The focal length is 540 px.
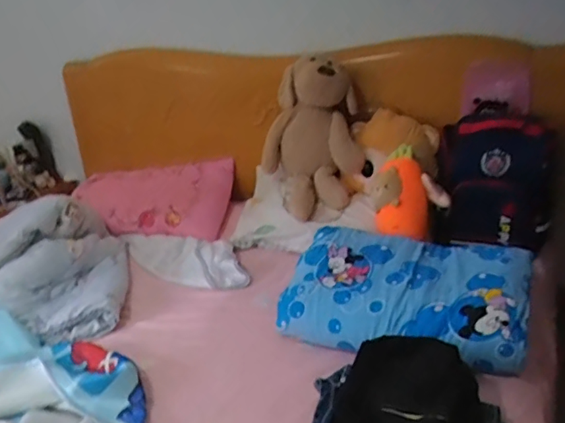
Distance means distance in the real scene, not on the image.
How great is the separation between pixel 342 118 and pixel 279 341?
0.749 meters

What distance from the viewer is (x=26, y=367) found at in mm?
1304

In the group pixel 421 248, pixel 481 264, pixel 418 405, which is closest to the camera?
pixel 418 405

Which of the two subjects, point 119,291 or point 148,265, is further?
point 148,265

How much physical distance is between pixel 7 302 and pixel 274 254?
0.781 m

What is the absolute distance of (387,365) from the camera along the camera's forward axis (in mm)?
1001

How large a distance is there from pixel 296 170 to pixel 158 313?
637 mm

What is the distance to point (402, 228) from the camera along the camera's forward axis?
1562 millimetres

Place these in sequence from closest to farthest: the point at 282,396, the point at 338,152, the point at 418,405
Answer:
the point at 418,405, the point at 282,396, the point at 338,152

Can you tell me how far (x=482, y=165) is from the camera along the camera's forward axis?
5.142ft

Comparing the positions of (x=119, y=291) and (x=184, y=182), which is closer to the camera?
(x=119, y=291)

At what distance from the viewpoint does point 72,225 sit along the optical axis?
1684mm

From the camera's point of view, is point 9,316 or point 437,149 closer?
point 9,316

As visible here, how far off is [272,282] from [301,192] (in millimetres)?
338

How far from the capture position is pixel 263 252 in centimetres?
175.8

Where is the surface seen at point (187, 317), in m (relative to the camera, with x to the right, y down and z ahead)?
(-0.260, 0.292, 1.486)

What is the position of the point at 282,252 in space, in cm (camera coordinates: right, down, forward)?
(0.1, 13.2, 175.0)

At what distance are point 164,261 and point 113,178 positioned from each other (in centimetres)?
48.9

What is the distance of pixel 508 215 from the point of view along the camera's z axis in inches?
59.63

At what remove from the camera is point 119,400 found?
1.192m

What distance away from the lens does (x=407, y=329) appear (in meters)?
1.247

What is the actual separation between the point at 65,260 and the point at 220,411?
0.743m

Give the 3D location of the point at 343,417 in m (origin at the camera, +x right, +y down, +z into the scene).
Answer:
(0.105, 0.355, 0.933)
